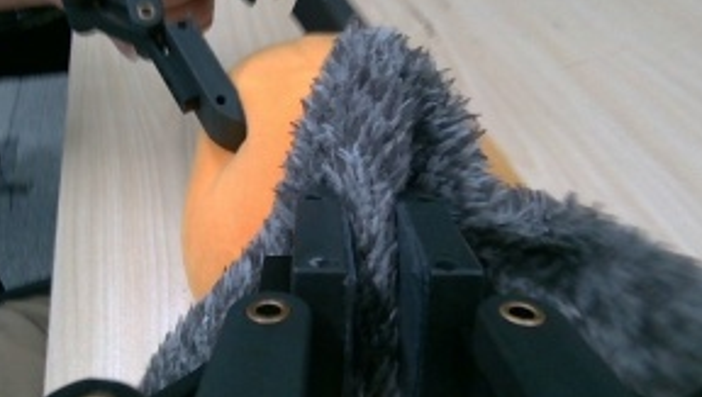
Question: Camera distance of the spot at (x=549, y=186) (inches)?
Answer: 11.0in

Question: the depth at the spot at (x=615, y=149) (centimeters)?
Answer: 29.4cm

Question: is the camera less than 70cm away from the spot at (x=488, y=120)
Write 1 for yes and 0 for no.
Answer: 1

